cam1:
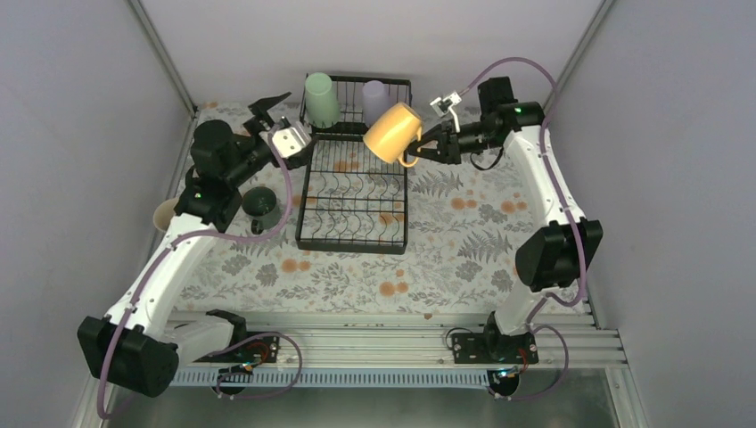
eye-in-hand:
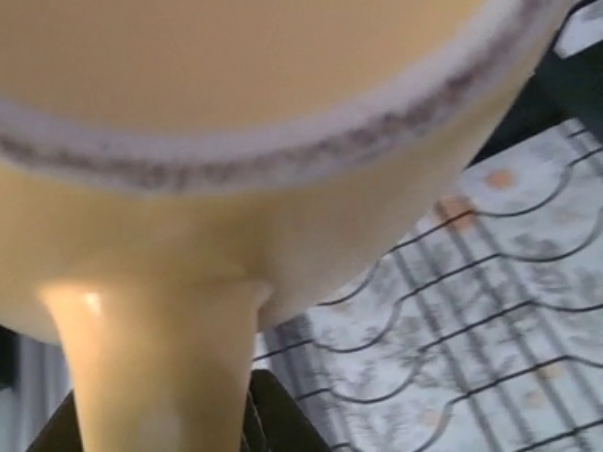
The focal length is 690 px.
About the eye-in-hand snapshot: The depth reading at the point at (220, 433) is 72 millimeters.
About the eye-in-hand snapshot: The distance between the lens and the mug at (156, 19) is 60 millimeters.
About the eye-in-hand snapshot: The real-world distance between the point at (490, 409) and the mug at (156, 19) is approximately 388 millimeters.
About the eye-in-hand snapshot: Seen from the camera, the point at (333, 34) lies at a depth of 63 millimeters.
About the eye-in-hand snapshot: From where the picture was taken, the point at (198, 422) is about 70 millimeters away.
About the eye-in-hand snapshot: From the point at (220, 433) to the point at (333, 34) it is 41 millimeters.
